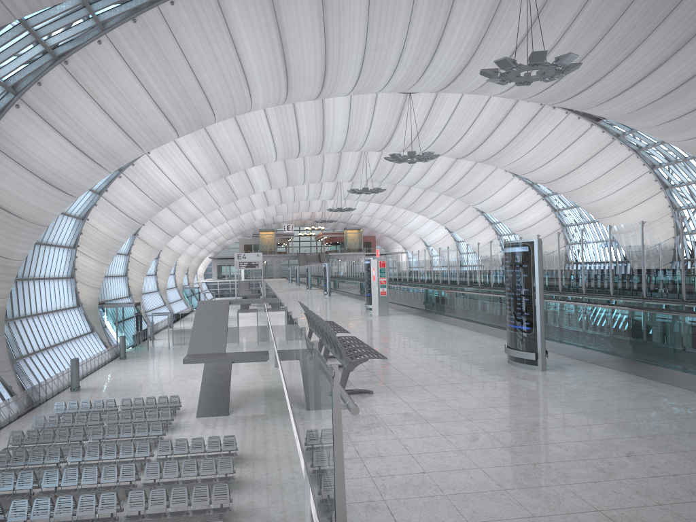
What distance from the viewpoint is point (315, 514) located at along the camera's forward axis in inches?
162

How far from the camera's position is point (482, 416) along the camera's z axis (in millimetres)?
6057

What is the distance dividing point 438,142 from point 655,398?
45588mm

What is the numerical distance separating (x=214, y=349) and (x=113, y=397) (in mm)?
8796

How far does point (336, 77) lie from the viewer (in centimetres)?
3135

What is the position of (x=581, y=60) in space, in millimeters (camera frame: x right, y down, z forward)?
(12105, -10413, 31251)

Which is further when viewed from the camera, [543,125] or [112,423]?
[543,125]

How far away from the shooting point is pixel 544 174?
2095 inches

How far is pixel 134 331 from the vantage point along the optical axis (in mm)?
51818

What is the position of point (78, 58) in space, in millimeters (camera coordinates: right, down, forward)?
(-10906, -8211, 24393)

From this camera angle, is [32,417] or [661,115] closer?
[32,417]

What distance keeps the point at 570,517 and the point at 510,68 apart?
22.8 m

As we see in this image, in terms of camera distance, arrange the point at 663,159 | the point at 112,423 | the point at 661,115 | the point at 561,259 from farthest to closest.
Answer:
1. the point at 663,159
2. the point at 661,115
3. the point at 112,423
4. the point at 561,259

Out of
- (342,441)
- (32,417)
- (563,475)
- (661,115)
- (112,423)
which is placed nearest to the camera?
(342,441)

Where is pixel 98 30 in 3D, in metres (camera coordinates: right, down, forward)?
(-9.84, -9.09, 23.73)

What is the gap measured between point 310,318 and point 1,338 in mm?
25702

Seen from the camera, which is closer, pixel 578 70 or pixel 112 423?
pixel 112 423

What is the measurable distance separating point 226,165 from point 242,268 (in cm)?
1648

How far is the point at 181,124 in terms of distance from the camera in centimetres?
3088

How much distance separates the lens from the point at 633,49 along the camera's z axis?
99.3 ft

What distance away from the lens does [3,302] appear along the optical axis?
99.5ft

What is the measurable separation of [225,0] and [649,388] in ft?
75.5

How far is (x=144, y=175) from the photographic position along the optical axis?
44192 millimetres
